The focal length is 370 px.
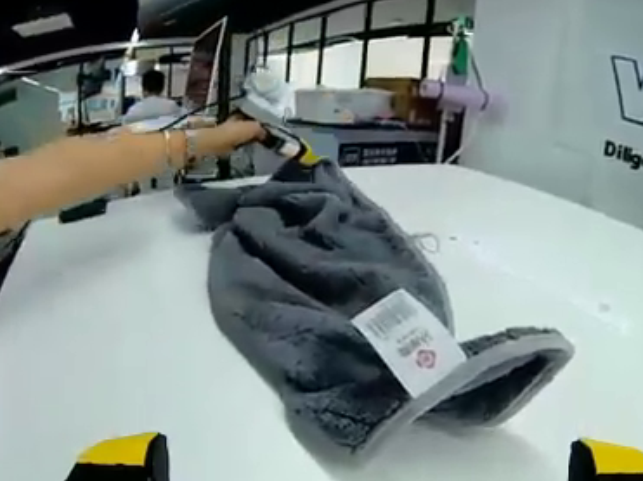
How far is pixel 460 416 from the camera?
0.19m

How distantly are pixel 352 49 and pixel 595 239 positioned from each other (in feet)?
15.48

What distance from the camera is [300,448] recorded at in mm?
180

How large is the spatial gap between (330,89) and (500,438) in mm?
2420

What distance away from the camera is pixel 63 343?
0.25 meters

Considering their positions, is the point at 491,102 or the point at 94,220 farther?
the point at 491,102

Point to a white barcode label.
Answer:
[411,339]

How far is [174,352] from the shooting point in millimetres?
253

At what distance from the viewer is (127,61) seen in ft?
19.53

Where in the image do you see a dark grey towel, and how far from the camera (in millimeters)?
(316, 263), 294 millimeters

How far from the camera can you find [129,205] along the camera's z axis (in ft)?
2.00

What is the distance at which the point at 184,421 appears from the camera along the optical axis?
7.58 inches

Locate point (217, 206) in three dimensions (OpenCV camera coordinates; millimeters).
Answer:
(-140, -46, 476)

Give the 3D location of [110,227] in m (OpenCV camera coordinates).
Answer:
(-0.333, -0.026, 0.505)

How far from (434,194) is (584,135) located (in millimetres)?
2077

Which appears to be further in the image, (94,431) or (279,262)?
(279,262)

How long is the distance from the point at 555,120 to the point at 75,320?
2.75 meters

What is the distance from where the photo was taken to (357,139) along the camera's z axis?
7.677 ft

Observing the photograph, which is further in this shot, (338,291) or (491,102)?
(491,102)
